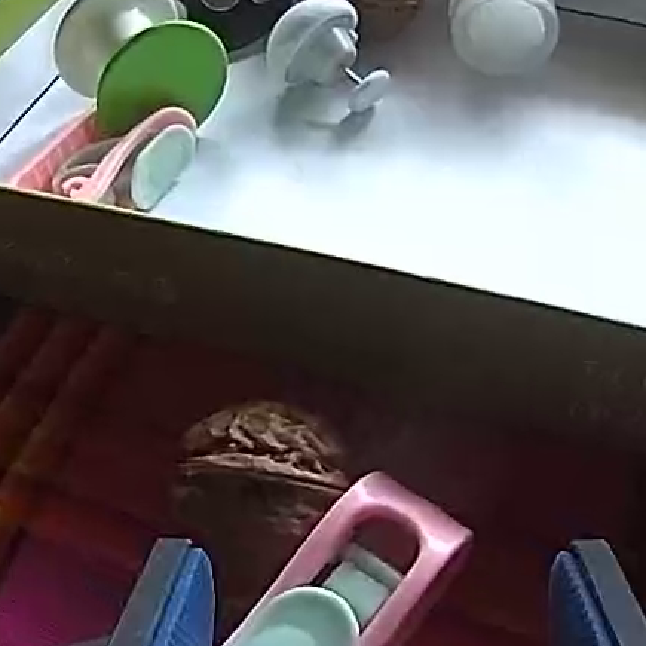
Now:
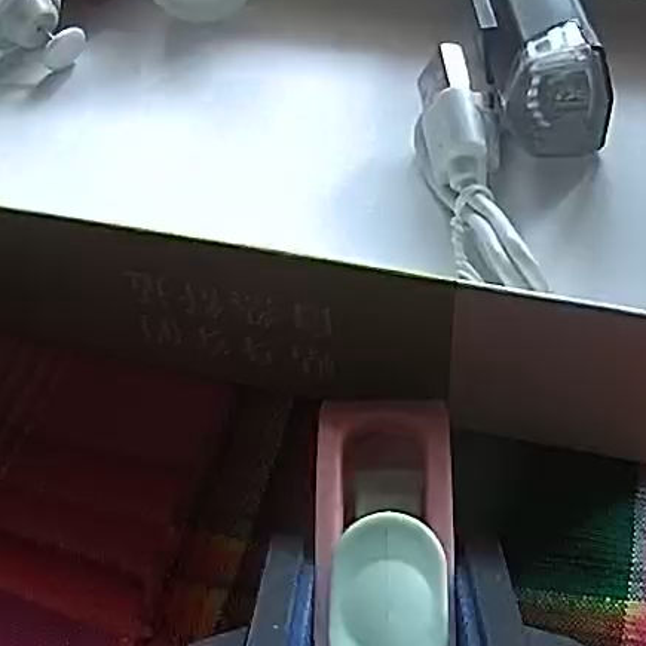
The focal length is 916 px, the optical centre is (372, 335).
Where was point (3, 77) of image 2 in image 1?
[298, 113]
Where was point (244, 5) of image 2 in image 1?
[545, 62]
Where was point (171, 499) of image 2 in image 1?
hidden
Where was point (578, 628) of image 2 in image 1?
out of view
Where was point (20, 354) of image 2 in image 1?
[404, 421]
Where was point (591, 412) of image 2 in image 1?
out of view
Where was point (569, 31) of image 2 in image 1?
out of view
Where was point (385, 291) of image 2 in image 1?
out of view
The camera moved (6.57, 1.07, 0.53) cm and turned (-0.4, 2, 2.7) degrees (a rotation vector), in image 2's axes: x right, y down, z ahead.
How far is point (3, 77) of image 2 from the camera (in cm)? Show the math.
Match in image 1: (298, 113)
Lens distortion: too large to triangulate
Depth by eye ≈ 21.6 cm
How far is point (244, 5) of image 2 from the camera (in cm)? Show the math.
Match in image 1: (545, 62)
Lens distortion: too large to triangulate
Depth by eye ≈ 22.9 cm
